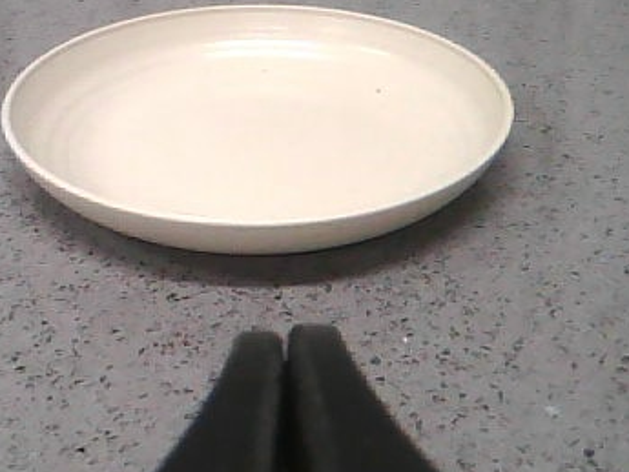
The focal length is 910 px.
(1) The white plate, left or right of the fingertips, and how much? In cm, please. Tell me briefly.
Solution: From here, 2.2 cm left.
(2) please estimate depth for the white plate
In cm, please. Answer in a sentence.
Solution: I'd say 37.8 cm.
